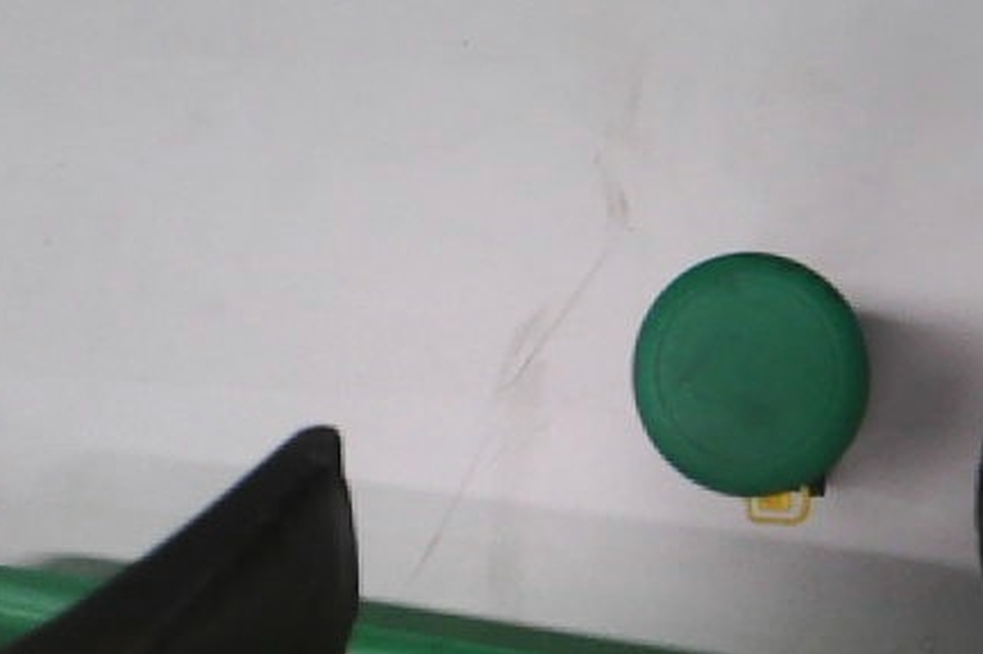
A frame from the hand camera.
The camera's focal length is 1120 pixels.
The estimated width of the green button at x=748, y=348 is 4 cm.
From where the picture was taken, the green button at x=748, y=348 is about 18 cm away.
